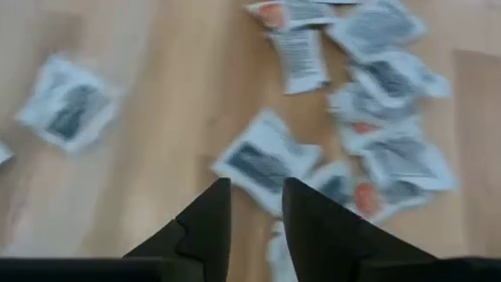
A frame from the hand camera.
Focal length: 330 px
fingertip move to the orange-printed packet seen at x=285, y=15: 1 inch right, 2 inches up, 6 inches forward
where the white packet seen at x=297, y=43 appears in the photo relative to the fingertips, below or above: above
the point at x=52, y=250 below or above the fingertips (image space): below
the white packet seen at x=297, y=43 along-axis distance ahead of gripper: 5 inches
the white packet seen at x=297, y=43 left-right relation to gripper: right
